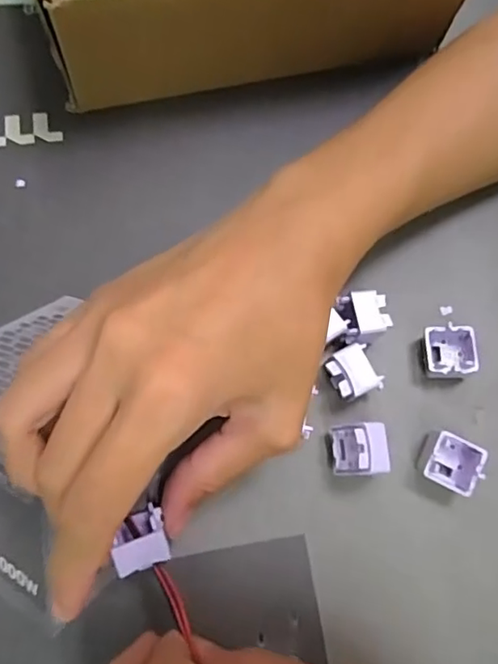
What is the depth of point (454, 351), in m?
0.23
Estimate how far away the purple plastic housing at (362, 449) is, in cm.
22.6
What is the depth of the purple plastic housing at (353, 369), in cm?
23.7
